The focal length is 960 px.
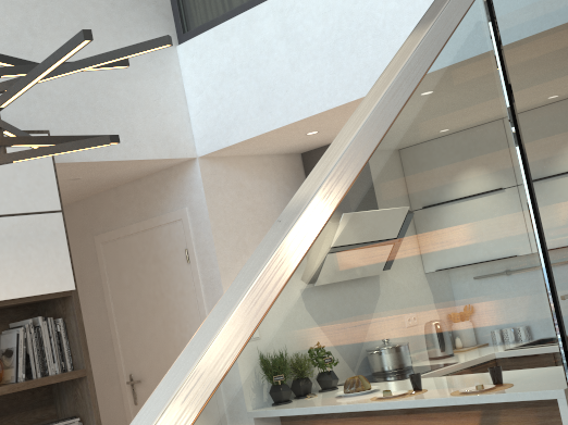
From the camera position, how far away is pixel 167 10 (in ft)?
19.3

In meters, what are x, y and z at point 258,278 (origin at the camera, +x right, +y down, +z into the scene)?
(-0.02, 0.05, 0.68)

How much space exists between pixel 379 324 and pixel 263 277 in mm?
137

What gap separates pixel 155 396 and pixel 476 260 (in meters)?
0.39

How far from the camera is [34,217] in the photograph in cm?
447

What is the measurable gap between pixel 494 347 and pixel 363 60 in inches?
165

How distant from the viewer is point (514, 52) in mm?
1032

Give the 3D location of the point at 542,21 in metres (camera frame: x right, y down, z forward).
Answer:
(0.28, -0.21, 1.09)

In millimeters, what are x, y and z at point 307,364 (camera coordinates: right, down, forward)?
(17, 111, 704)

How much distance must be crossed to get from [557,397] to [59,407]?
4.07m

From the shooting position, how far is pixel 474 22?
986mm

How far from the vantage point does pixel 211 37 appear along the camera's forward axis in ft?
18.7

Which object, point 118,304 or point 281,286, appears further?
point 118,304

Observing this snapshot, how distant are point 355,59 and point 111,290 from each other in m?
2.48

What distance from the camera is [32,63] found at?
2.85 m

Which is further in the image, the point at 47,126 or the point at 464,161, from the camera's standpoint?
the point at 47,126

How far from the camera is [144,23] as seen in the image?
5732 mm

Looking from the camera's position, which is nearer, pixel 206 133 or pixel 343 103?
pixel 343 103

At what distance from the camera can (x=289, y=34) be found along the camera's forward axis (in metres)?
5.30

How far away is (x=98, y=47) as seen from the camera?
17.8 ft

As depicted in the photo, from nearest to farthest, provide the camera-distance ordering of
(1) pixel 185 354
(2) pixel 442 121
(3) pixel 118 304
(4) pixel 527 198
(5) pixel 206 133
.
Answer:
(1) pixel 185 354 → (2) pixel 442 121 → (4) pixel 527 198 → (5) pixel 206 133 → (3) pixel 118 304

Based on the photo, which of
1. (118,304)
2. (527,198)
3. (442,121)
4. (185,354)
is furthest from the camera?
(118,304)

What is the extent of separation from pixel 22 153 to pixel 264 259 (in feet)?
6.84
